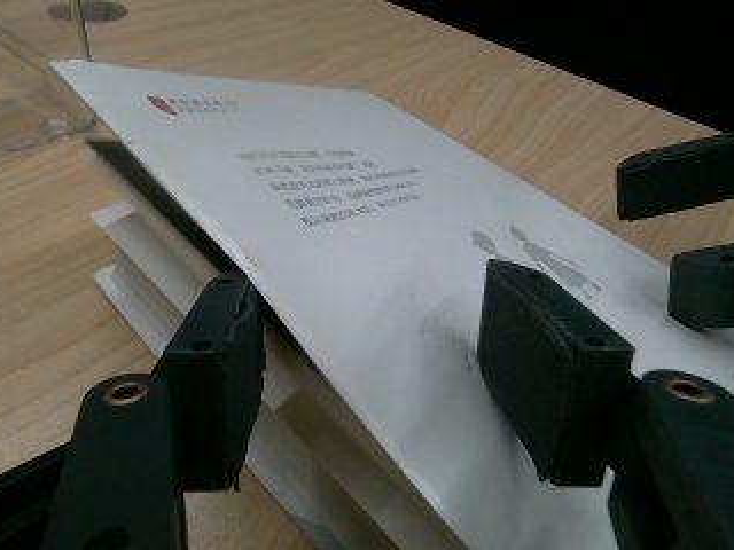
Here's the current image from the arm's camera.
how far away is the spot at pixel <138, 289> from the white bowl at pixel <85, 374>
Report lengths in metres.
Not in the image.

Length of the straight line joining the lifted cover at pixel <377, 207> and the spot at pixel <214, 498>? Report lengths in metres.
0.091 m.

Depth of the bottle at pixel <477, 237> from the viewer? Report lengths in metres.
Bottle not found.

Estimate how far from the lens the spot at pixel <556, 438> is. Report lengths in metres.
0.072 m.

